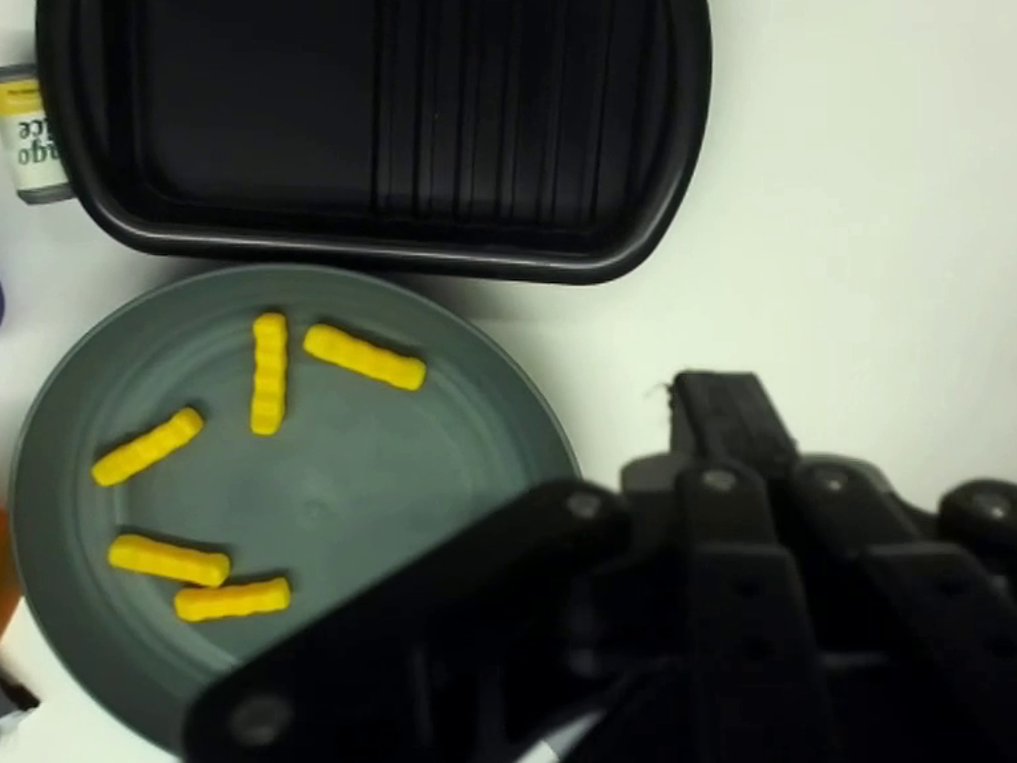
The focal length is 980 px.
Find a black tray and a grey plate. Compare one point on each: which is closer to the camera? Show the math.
Black tray: at (370, 71), depth ≈ 40.5 cm
Grey plate: at (343, 495), depth ≈ 45.6 cm
Depths: 40.5 < 45.6
Closer to the camera: black tray
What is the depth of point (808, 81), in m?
0.406
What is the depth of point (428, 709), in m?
0.093
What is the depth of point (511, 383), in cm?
42.3
